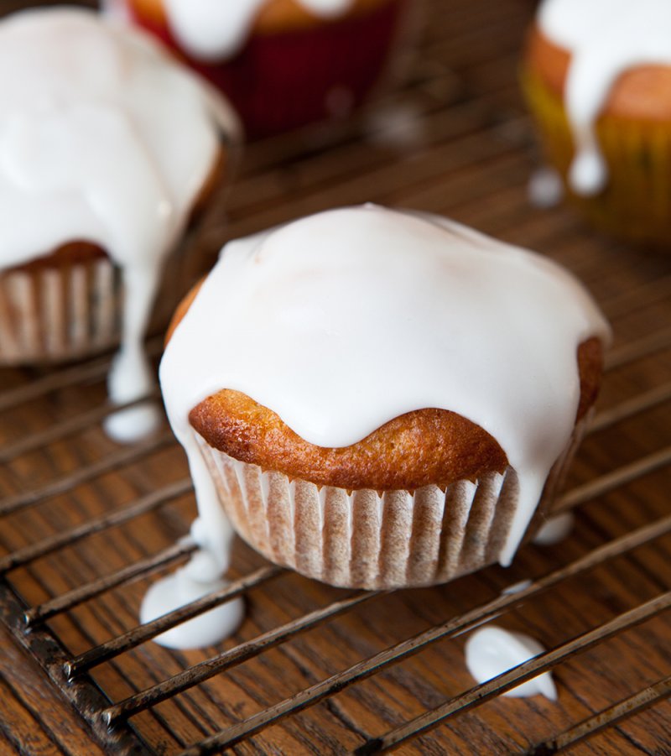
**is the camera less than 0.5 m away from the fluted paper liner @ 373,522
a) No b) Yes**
b)

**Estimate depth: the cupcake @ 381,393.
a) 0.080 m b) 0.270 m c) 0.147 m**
b)

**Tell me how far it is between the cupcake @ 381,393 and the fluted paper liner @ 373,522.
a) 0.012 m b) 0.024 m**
b)

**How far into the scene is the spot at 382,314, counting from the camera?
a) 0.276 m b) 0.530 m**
a)

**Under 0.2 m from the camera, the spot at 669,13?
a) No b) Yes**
a)

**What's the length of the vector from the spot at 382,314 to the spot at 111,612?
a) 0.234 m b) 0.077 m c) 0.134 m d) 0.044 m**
b)

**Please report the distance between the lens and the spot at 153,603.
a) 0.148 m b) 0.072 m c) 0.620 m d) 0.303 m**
d)

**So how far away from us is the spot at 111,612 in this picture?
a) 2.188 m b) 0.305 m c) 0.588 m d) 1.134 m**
b)

